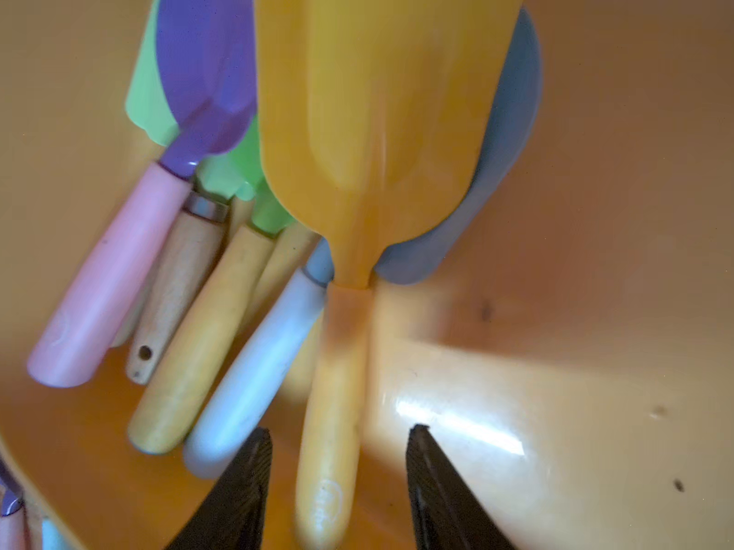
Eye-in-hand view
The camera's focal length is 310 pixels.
For this image, is the camera closer to the purple shovel seen at (205, 81) or not, when compared with the yellow shovel seen at (381, 118)?
Nope
What's the distance to the surface at (140, 510) from the camera position in millimetres? No need to be exact. Just the number.
115
Between the yellow shovel seen at (381, 118) and the purple shovel seen at (205, 81), how far is it in millimetres? No need to be exact. Just the number.
76
How much distance separates the camera from the surface at (277, 151) in millimetres? No need to be exact. Just the number.
93
Quick one: the surface at (557, 467) or the surface at (616, 166), which is farther out from the camera?
surface at (557, 467)
Calculate the distance from the surface at (140, 510) to the surface at (557, 467). (in millimetres) No need to be exact. Just the number.
159
